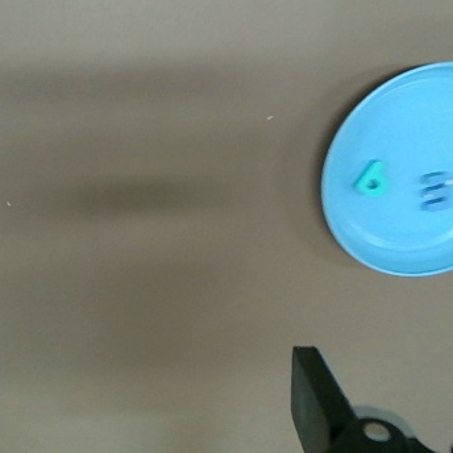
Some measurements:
Q1. Where's the blue plate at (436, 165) relative to you, gripper frame, all three ways? A rough figure will do. Answer in a sentence.
A1. Travel 24 cm right, 4 cm up and 29 cm forward.

